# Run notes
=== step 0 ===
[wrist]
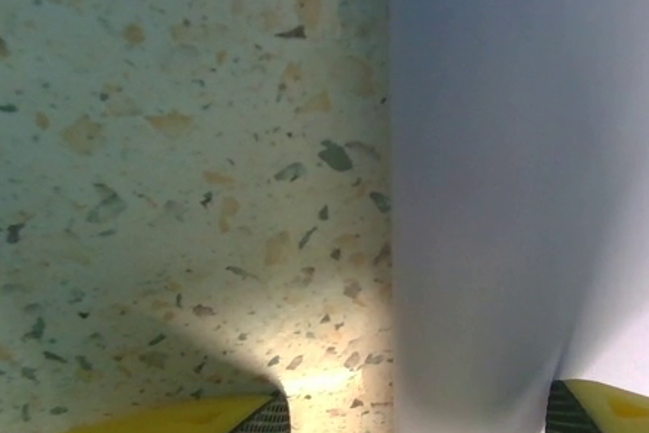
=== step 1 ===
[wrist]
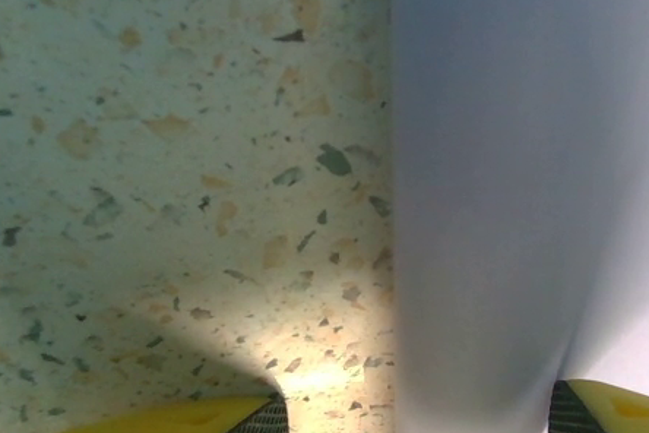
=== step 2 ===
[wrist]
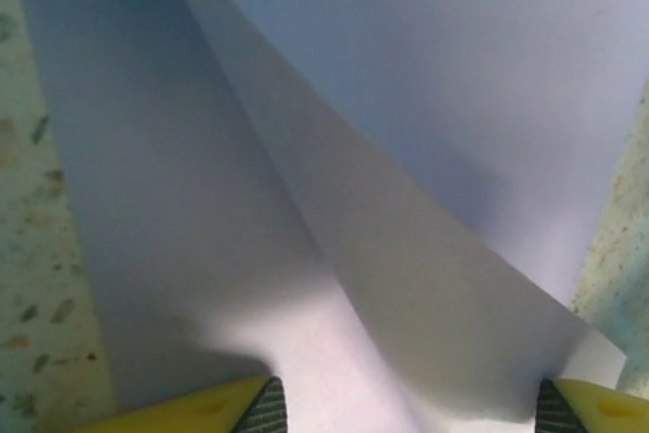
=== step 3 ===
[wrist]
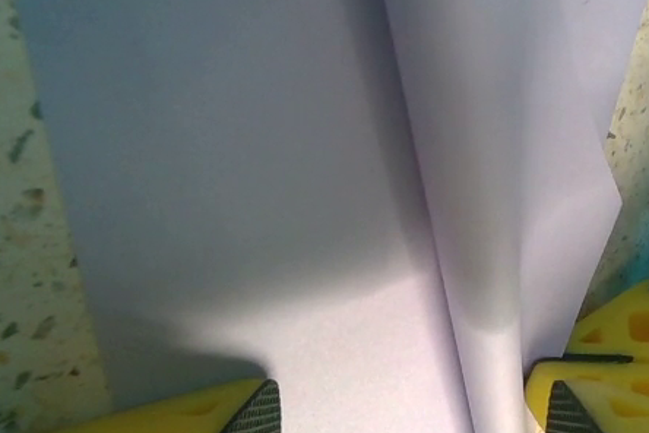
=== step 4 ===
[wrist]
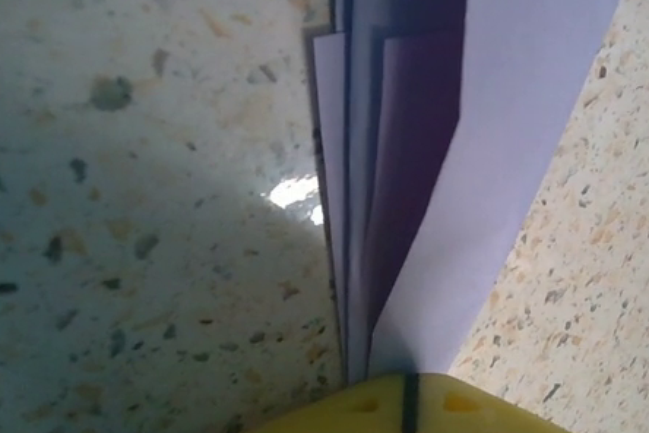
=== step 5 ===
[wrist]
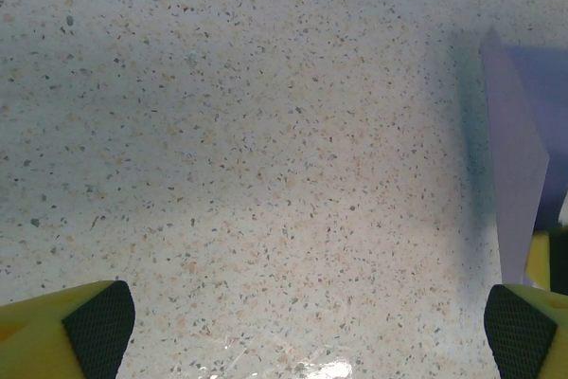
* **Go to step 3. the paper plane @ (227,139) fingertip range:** 5.2 cm
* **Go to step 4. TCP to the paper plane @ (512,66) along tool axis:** 1.1 cm
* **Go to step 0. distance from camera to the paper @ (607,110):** 7.9 cm
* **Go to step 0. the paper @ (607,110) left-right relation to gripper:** Right
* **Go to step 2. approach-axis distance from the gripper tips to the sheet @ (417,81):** 1.6 cm
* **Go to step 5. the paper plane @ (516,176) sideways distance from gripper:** Right: 14.0 cm
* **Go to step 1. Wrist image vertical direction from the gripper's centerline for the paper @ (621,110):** Up
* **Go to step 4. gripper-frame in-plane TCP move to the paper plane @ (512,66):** Right: 1.4 cm / up: 5.3 cm
